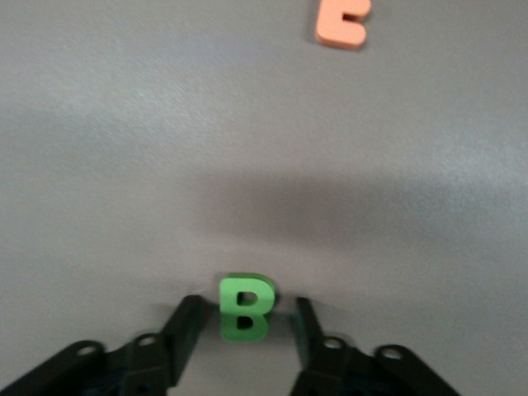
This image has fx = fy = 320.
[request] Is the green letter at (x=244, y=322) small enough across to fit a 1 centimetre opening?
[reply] no
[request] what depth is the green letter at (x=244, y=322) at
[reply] 6.0 inches
